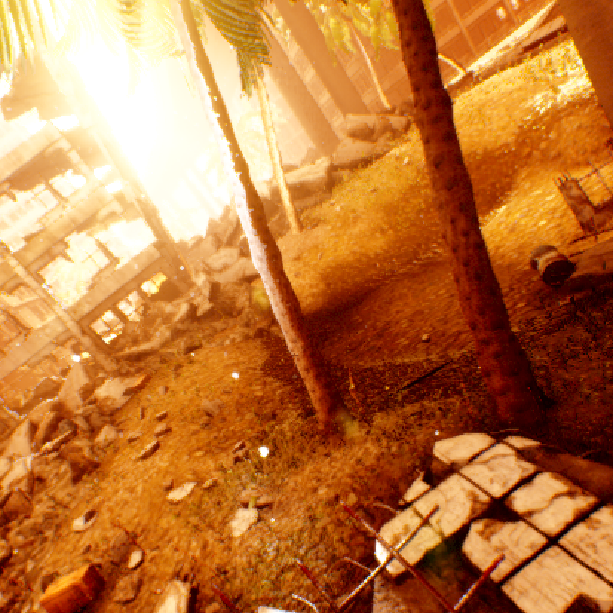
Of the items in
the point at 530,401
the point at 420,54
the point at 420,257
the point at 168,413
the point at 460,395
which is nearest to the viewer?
the point at 530,401

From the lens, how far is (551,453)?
4.25 metres

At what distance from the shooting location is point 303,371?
24.0 feet

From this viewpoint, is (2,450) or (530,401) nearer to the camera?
(530,401)

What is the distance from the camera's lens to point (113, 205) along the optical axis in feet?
68.5

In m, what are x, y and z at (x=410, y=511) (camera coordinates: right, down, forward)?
(0.96, 1.91, 4.24)

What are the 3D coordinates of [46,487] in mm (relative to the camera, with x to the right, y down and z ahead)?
(-6349, 4457, 11110)

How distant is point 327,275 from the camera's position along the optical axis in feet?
54.7

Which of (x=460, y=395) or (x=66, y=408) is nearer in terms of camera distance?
(x=460, y=395)

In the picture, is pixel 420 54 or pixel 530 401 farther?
pixel 420 54

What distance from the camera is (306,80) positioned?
59.7 metres

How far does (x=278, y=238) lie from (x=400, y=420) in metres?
15.2

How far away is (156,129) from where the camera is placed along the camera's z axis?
250 ft

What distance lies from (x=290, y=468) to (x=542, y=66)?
21242 mm

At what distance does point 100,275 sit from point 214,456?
1539cm

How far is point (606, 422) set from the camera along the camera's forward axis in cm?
483

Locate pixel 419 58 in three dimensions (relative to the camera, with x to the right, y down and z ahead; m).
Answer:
(1.23, -2.67, 5.50)

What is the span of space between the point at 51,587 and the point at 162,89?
55.4 m

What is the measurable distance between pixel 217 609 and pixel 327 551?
1.29 metres

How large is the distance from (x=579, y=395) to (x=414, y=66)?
4.00 m

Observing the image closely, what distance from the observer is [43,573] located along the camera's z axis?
7.94 metres

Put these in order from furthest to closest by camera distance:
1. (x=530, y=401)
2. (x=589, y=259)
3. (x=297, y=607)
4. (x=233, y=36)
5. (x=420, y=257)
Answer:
(x=420, y=257), (x=589, y=259), (x=233, y=36), (x=530, y=401), (x=297, y=607)

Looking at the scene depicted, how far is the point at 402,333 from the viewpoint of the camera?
38.2 ft
